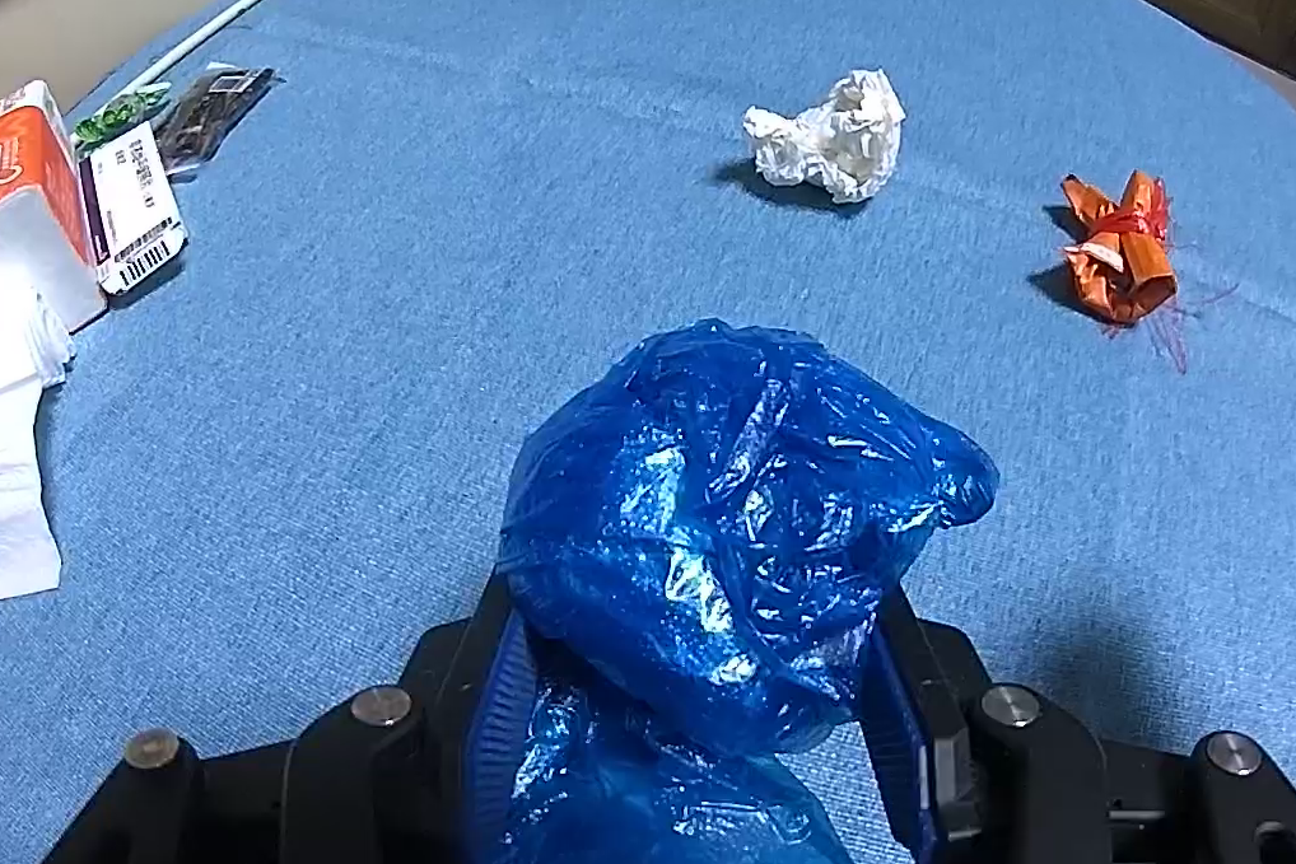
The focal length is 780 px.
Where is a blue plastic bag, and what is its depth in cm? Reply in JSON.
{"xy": [711, 522], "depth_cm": 9.4}
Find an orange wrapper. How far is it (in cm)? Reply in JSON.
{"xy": [1120, 270], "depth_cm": 25.8}
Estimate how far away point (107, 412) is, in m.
0.229
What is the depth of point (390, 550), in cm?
20.2
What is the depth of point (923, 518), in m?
0.098
